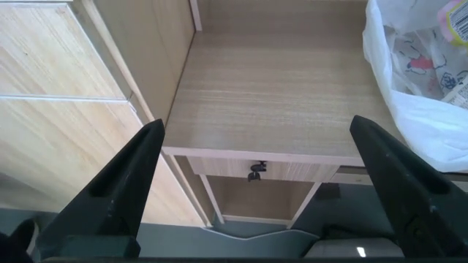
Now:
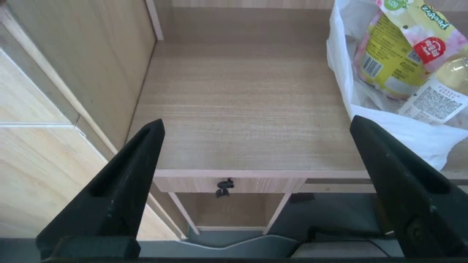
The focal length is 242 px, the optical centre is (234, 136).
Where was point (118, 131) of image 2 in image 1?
[161, 111]
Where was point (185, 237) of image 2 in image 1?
[210, 225]
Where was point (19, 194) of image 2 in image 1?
[70, 168]
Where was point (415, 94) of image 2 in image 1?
[461, 83]
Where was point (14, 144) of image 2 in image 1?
[75, 117]
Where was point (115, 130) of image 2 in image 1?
[159, 110]
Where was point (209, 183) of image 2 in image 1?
[242, 166]
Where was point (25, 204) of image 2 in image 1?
[73, 178]
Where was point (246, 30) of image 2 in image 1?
[282, 21]
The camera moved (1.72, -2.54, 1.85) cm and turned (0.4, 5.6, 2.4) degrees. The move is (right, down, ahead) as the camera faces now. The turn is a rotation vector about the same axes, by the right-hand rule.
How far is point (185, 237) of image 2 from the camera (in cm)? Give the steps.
Same point in image 1: (210, 225)
Lens distortion: small
Without the rotation = (210, 225) rotated by (-0.4, -5.6, -2.4) degrees = (190, 230)
Disparity in y = 230 − 237 = -7 px, too small to triangulate
Estimated depth ≈ 96.9 cm
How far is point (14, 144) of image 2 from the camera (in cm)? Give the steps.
Same point in image 1: (75, 117)
Lens distortion: small
Without the rotation = (75, 117) rotated by (-0.4, -5.6, -2.4) degrees = (38, 125)
Disparity in x = 38 − 14 = 24 px
Pixels from centre = 38 − 234 = -196 px
Depth = (focal length × move right − pixels from centre × move ahead) ÷ disparity = (242 × 1.72 − (-196) × 1.85) ÷ 24 = (416.24 − (-362.6)) ÷ 24 = 778.84 ÷ 24 = 32.5 cm
